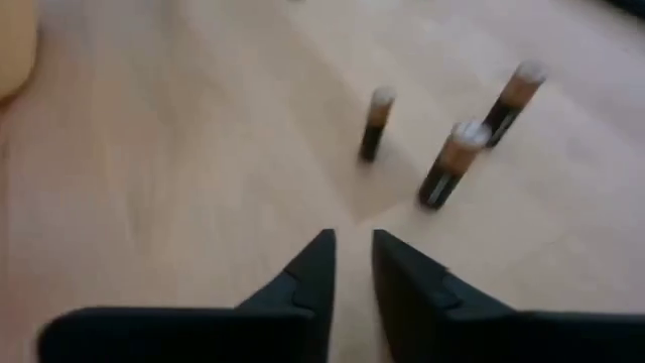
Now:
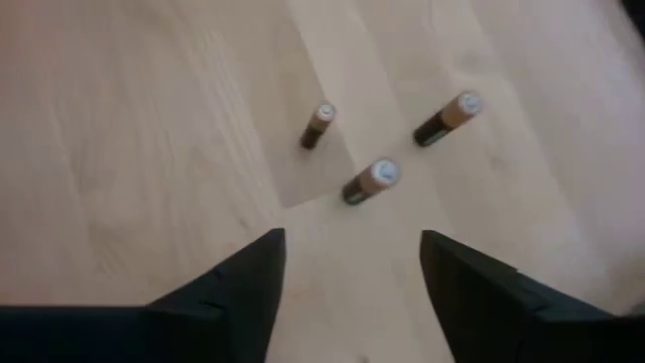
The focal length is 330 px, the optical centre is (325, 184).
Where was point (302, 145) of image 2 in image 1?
[362, 158]
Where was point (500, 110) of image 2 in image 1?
[555, 108]
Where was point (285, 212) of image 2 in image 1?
[359, 226]
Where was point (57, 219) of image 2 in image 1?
[110, 260]
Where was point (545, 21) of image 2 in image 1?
[562, 38]
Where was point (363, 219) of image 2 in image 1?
[450, 224]
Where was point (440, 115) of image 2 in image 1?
[501, 99]
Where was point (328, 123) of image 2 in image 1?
[387, 109]
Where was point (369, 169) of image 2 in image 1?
[449, 137]
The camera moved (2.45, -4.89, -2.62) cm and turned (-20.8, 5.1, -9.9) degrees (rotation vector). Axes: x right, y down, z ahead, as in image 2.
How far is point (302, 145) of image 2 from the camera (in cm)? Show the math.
Same point in image 1: (362, 158)
Lens distortion: small
Without the rotation = (362, 158) rotated by (20.8, -5.1, 9.9) degrees = (350, 34)
Disparity in y = 34 - 145 = -111 px
Pixels from centre = 34 - 184 = -150 px
Depth = (focal length * move down - pixels from centre * move ahead) / disparity = (330 * (-4.89) - (-150) * (-2.62)) / (-111) = (-1613.7 - 393) / (-111) = -2006.7 / (-111) = 18.1 cm
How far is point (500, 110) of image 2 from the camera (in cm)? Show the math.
Same point in image 1: (555, 108)
Lens distortion: small
Without the rotation = (555, 108) rotated by (20.8, -5.1, 9.9) degrees = (562, 19)
Disparity in y = 19 - 110 = -91 px
Pixels from centre = 19 - 184 = -165 px
Depth = (focal length * move down - pixels from centre * move ahead) / disparity = (330 * (-4.89) - (-165) * (-2.62)) / (-91) = (-1613.7 - 432.3) / (-91) = -2046 / (-91) = 22.5 cm
